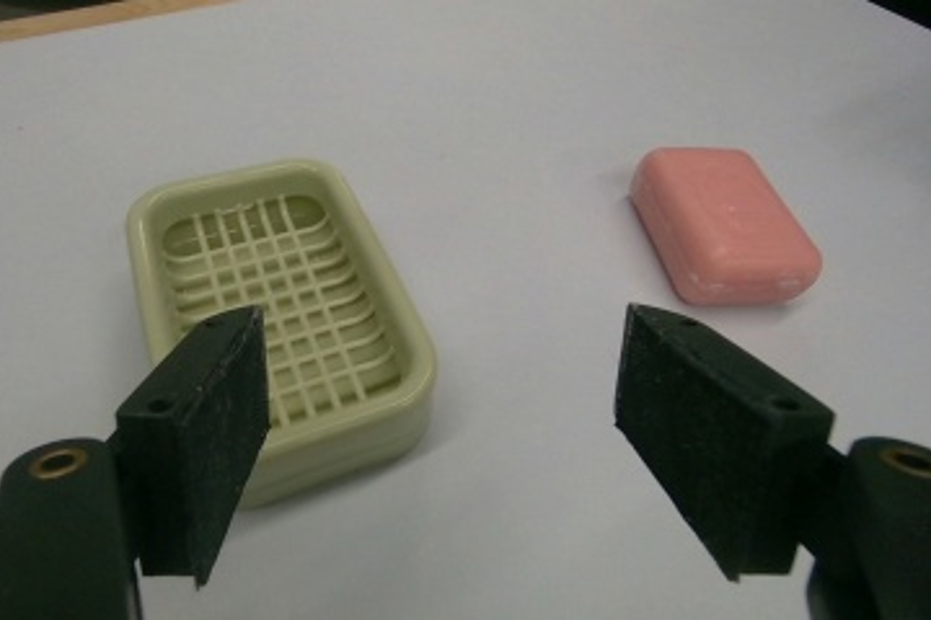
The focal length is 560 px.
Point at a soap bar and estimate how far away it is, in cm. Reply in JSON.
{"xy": [725, 223], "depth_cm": 23.0}
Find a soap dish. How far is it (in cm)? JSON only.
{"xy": [283, 311], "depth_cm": 20.8}
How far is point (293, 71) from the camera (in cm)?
32.7
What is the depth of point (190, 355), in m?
0.08
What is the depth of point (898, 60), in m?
0.38
